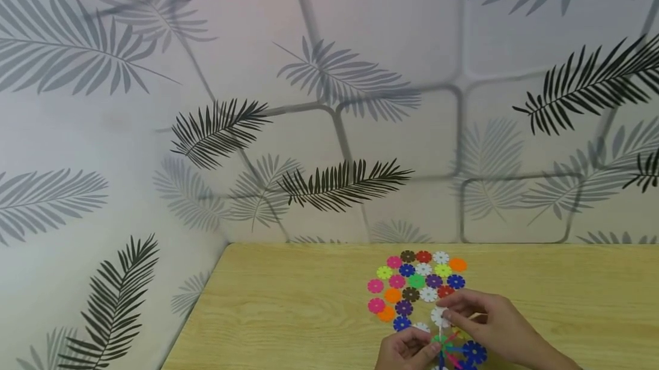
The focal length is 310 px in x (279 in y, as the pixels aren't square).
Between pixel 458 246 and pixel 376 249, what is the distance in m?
0.176

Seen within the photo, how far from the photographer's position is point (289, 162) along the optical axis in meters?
0.593

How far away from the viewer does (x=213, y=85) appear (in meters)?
0.491

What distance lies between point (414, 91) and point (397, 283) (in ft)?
1.354

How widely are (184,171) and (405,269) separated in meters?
0.513

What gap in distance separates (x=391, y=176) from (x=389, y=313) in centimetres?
28.3

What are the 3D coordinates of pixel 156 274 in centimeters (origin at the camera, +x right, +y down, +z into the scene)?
(-34.6, 19.9, 63.1)

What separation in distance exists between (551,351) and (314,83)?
0.502m

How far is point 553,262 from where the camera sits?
0.588m

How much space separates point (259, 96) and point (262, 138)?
0.299 feet

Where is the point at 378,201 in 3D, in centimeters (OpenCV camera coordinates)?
(10.1, 3.7, 63.5)

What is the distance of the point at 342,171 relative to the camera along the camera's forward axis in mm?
594

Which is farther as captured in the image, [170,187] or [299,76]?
[170,187]

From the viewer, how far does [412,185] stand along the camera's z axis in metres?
0.590

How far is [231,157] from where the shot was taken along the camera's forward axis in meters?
0.602

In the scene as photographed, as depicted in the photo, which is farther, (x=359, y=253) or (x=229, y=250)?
(x=229, y=250)

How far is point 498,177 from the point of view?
0.539 m

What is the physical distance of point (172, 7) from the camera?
0.417 meters

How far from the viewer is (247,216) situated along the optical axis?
2.411 ft

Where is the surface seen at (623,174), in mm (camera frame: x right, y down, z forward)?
(472, -19, 492)

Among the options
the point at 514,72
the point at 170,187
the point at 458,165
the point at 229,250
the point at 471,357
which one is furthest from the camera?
the point at 229,250

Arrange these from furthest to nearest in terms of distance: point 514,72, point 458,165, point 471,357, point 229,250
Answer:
point 229,250 > point 458,165 > point 471,357 > point 514,72
